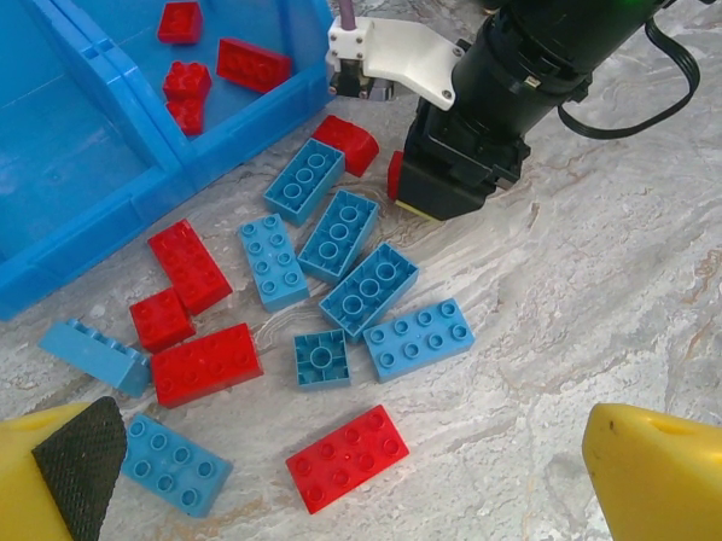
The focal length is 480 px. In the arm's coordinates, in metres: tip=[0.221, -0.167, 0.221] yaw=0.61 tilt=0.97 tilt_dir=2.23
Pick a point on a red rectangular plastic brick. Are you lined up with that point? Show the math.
Red rectangular plastic brick: at (331, 467)
Going straight down, the gripper lands at: (371, 492)
Error right in the image ≈ -0.021 m
Error up in the image ≈ 0.011 m
Image right, in the arm's axes = (cos(yaw), sin(yaw)) = (cos(0.61), sin(0.61)) = (0.820, 0.573)
Image up, in the arm's axes = (-sin(yaw), cos(yaw)) = (-0.573, 0.820)
Move = error right · image right + error up · image up = -0.021 · (0.820, 0.573) + 0.011 · (-0.573, 0.820) = (-0.024, -0.003) m
New position = tip + move = (0.221, -0.167) + (-0.024, -0.003) = (0.197, -0.170) m
Length of the move = √((-0.024)² + (-0.003)²) = 0.024 m
Lined up (within 0.02 m)? 0.024 ≥ 0.02, so no
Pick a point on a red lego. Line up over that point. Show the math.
Red lego: at (197, 368)
Going straight down, the gripper lands at: (371, 492)
Error right in the image ≈ -0.105 m
Error up in the image ≈ 0.068 m
Image right, in the arm's axes = (cos(yaw), sin(yaw)) = (cos(0.61), sin(0.61)) = (0.820, 0.573)
Image up, in the arm's axes = (-sin(yaw), cos(yaw)) = (-0.573, 0.820)
Move = error right · image right + error up · image up = -0.105 · (0.820, 0.573) + 0.068 · (-0.573, 0.820) = (-0.125, -0.004) m
New position = tip + move = (0.221, -0.167) + (-0.125, -0.004) = (0.096, -0.171) m
Length of the move = √((-0.125)² + (-0.004)²) = 0.125 m
Lined up to begin with (within 0.02 m)? 0.125 ≥ 0.02, so no
